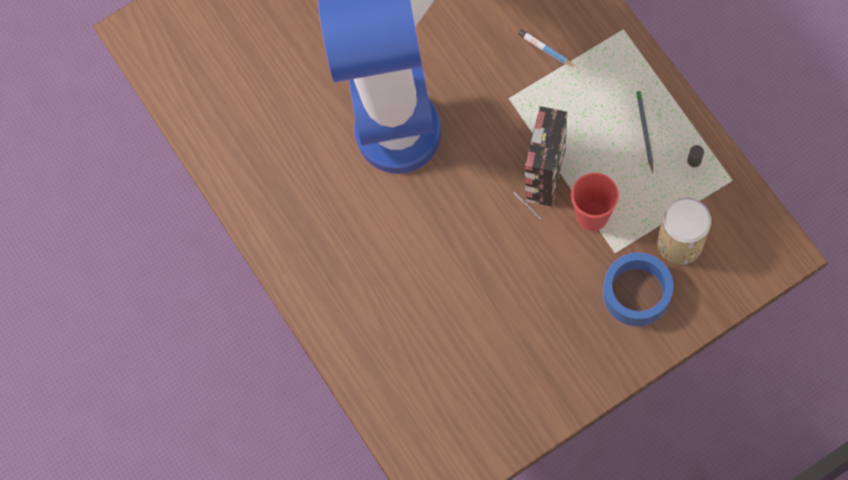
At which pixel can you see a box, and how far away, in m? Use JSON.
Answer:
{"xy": [545, 156], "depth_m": 2.207}

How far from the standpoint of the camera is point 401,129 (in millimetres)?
2264

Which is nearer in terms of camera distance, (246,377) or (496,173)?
(496,173)

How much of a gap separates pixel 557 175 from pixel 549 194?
3.4cm

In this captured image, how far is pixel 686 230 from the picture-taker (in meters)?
2.21

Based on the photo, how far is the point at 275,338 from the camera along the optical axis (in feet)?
9.85

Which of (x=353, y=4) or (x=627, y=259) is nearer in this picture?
(x=353, y=4)

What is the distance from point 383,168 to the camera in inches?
93.47

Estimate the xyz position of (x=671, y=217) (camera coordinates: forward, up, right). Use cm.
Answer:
(221.5, 3.1, 34.5)

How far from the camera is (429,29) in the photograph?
2.45m

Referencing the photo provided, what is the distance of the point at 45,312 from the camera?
3049mm

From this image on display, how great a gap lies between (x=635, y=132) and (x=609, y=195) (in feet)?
0.45

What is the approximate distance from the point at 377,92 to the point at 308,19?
0.48m

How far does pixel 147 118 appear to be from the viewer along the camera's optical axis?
10.329ft

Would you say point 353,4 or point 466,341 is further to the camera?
point 466,341

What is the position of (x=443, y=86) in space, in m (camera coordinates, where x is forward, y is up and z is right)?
(2.425, 0.235, 0.030)

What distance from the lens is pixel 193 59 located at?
2.47m

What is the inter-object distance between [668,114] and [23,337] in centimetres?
136.1
